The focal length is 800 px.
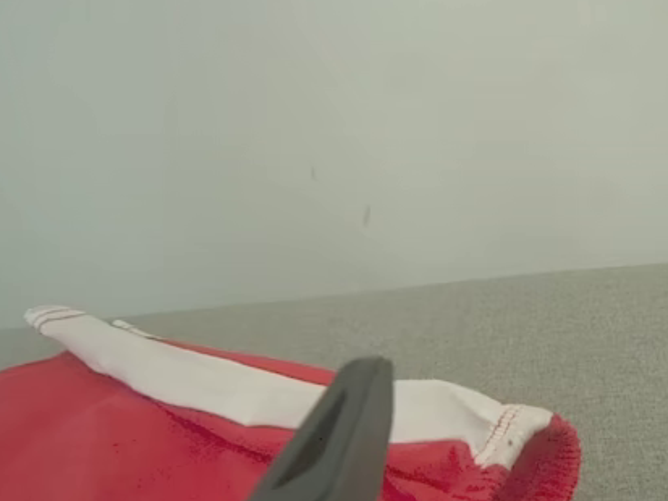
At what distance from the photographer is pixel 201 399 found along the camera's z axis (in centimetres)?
33.7

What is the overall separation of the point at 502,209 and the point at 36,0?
0.354 m

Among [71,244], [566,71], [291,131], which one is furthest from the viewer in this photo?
[71,244]

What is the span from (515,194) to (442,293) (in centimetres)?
18.8

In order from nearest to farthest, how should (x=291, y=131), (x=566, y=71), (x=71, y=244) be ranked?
(x=566, y=71) < (x=291, y=131) < (x=71, y=244)

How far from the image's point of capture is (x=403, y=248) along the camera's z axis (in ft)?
2.132

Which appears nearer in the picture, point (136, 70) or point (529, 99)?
point (529, 99)

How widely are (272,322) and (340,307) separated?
0.037 m

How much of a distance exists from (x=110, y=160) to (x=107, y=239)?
0.065 m

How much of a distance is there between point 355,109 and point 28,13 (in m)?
0.232

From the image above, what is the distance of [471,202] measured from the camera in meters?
0.625

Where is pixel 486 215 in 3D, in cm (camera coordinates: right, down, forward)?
(11.7, -2.9, 62.5)

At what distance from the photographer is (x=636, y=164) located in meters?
0.581

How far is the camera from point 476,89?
1.956 feet

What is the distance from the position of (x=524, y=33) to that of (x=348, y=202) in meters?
0.186

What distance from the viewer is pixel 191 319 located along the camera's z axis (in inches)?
19.97

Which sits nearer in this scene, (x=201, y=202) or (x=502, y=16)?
(x=502, y=16)

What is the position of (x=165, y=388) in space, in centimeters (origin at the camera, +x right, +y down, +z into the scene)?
(-6.6, 5.7, 35.2)

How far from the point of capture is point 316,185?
0.651 m

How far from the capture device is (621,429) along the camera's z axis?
28.5 cm

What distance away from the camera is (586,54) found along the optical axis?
1.861 ft

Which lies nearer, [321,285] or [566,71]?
[566,71]

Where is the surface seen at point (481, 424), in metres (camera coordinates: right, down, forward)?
(0.042, 0.051, 0.231)
